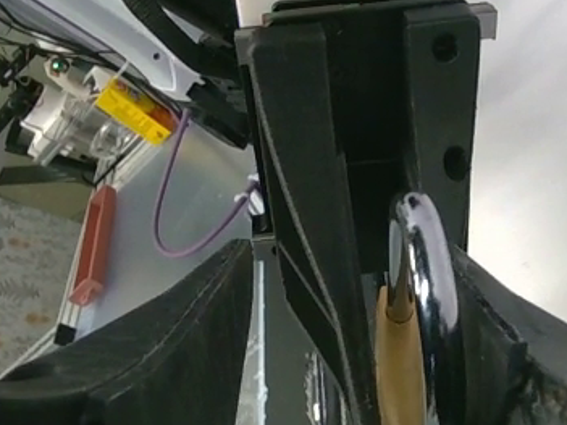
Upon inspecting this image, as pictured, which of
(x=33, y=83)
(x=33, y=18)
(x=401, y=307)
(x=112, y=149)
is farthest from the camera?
(x=33, y=83)

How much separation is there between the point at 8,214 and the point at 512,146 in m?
2.501

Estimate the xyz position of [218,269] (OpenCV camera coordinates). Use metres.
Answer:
(-0.012, 0.011, 0.123)

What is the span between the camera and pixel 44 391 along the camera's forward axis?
0.203 feet

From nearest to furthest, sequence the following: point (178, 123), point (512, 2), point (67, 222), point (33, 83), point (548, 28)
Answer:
point (548, 28)
point (512, 2)
point (178, 123)
point (33, 83)
point (67, 222)

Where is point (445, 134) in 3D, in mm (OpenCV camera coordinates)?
(46, -22, 175)

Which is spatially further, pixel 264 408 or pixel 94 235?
pixel 94 235

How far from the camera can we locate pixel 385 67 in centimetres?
18.5

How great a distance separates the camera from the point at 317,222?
0.176 meters

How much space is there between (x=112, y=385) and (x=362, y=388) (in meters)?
0.112

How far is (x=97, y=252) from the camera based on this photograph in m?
0.911

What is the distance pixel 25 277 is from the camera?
8.018 ft

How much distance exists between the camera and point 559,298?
13.26 inches

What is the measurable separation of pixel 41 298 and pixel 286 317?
211.1cm

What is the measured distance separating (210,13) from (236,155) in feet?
1.589

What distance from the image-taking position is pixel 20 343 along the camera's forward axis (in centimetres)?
227.3

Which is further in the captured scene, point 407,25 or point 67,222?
point 67,222

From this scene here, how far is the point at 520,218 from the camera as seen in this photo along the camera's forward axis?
1.249ft

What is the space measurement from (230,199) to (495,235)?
36.1 centimetres

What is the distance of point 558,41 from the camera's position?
0.419 meters

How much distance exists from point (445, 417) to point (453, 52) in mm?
102

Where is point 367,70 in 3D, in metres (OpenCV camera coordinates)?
(0.025, -0.042, 0.186)

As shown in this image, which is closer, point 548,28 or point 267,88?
point 267,88
